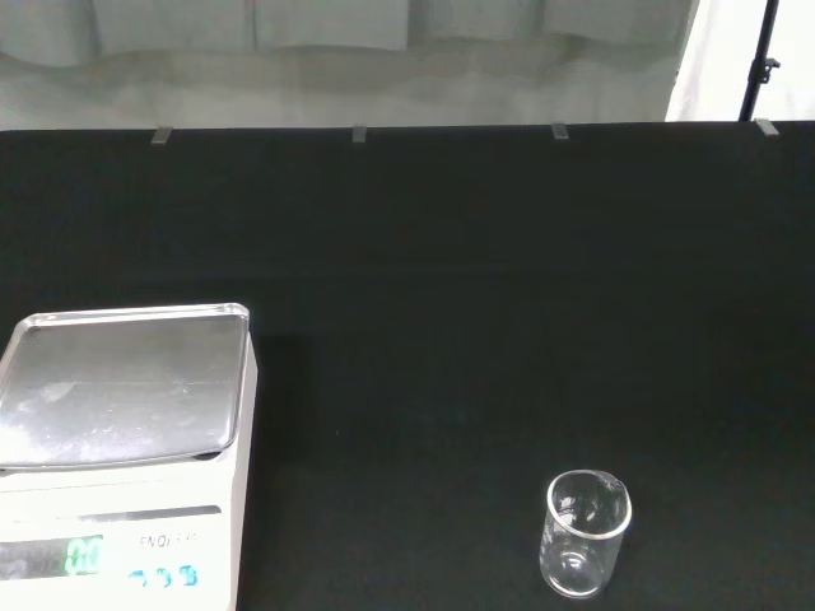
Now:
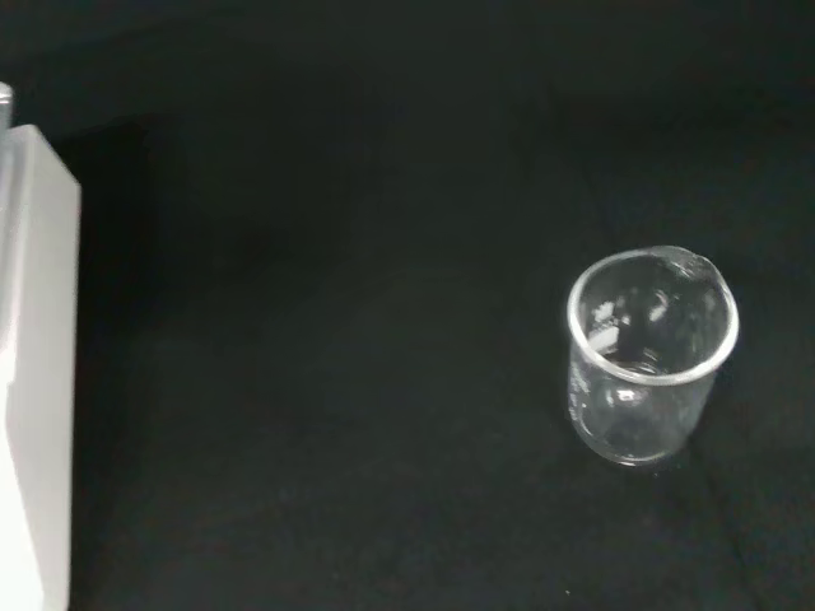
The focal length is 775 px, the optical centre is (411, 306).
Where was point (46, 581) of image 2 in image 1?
[230, 591]
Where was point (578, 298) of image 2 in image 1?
[553, 487]
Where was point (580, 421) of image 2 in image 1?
[544, 564]
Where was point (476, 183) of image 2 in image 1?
[502, 417]
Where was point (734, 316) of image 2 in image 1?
[629, 510]
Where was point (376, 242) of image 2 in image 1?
[436, 439]
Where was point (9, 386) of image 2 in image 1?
[233, 476]
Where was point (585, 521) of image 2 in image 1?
out of view
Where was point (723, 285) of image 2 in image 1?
[627, 496]
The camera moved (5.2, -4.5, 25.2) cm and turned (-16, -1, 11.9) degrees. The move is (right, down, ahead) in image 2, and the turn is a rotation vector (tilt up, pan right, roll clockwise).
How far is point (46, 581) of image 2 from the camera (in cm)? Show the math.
Same point in image 1: (230, 591)
Lens distortion: small
With the camera's turn undone = (230, 591) rotated by (16, 1, -11.9) degrees = (292, 391)
Parallax in x = 292 - 46 = 246 px
Pixels from centre = 292 - 411 = -119 px
Depth = (focal length * move right - pixels from centre * move ahead) / parallax = (775 * 5.2 - (-119) * 25.2) / 246 = (4030 - (-2998.8)) / 246 = 7028.8 / 246 = 28.6 cm
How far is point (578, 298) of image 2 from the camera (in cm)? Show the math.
Same point in image 1: (553, 487)
Lens distortion: small
With the camera's turn undone = (553, 487) rotated by (16, 1, -11.9) degrees = (576, 235)
Parallax in y = 235 - 298 = -63 px
Pixels from centre = 235 - 306 = -71 px
Depth = (focal length * move down - pixels from centre * move ahead) / parallax = (775 * (-4.5) - (-71) * 25.2) / (-63) = (-3487.5 - (-1789.2)) / (-63) = -1698.3 / (-63) = 27.0 cm
